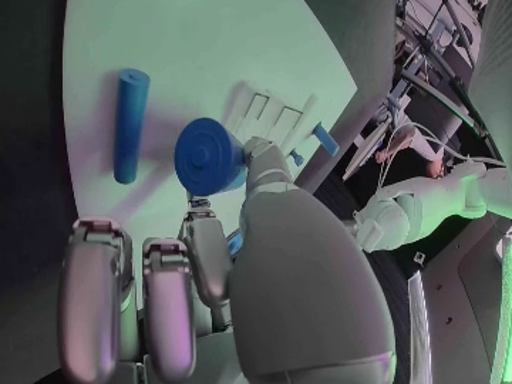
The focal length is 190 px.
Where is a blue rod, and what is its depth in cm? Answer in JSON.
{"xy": [128, 124], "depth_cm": 7.7}
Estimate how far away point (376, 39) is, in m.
0.200
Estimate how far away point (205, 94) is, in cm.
11.3
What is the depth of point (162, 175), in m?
0.136
